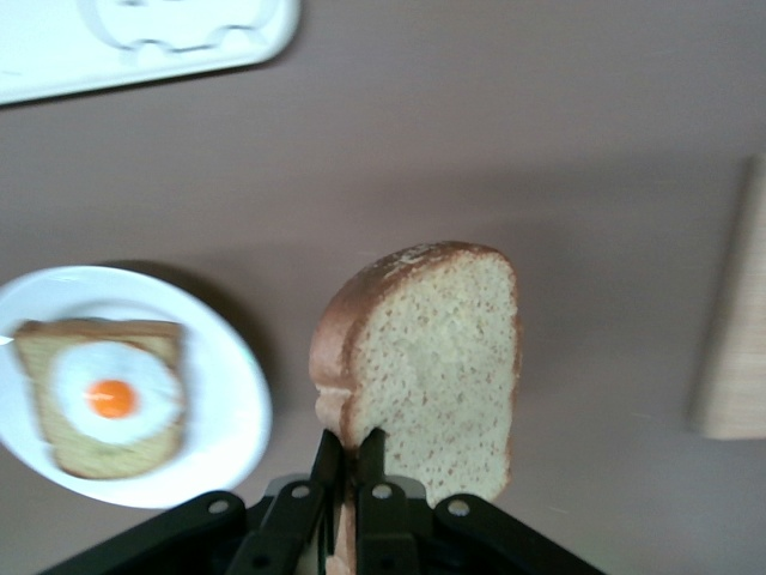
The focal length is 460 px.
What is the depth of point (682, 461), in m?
0.424
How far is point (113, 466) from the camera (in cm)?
37.3
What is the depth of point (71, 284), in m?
0.328
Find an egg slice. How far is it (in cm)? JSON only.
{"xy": [108, 395], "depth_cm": 34.8}
